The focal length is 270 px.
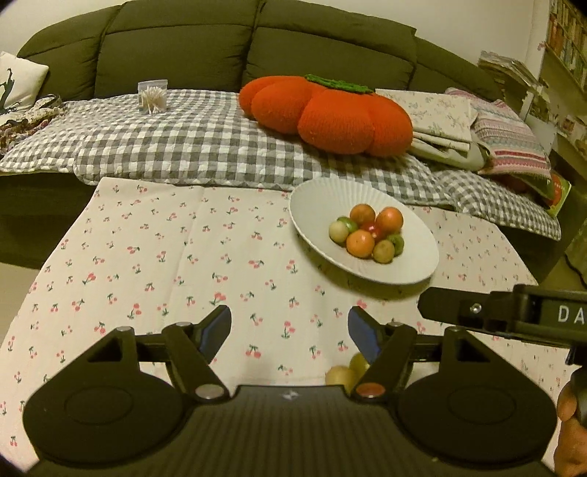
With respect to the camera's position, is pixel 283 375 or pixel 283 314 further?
pixel 283 314

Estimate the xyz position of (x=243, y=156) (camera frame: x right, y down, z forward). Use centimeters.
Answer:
(-7.4, -14.3, 41.3)

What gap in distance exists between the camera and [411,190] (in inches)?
18.26

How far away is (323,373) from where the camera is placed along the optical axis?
21.6cm

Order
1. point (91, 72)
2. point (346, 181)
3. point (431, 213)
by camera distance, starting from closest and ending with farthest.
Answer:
1. point (346, 181)
2. point (431, 213)
3. point (91, 72)

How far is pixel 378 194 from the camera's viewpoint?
0.412m

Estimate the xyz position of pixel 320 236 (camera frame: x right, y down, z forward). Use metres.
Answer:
(0.036, -0.012, 0.327)

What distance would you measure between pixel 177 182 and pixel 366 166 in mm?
328

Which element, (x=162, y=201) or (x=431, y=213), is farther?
(x=431, y=213)

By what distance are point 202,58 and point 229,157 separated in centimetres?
58.0

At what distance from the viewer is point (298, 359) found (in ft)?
0.742

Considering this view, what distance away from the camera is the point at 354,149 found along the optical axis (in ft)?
1.392

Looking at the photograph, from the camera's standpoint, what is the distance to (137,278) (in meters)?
0.257

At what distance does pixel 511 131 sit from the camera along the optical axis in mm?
554

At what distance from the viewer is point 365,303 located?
285 millimetres

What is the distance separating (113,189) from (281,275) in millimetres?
294

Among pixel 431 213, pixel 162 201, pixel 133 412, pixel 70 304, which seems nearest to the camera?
pixel 133 412

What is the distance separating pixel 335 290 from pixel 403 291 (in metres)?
0.088

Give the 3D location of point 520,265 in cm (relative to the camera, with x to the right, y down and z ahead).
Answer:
(44.1, 3.7, 38.4)

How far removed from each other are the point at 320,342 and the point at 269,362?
51mm

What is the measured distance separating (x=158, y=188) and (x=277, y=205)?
0.617 feet

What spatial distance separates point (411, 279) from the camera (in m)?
0.279
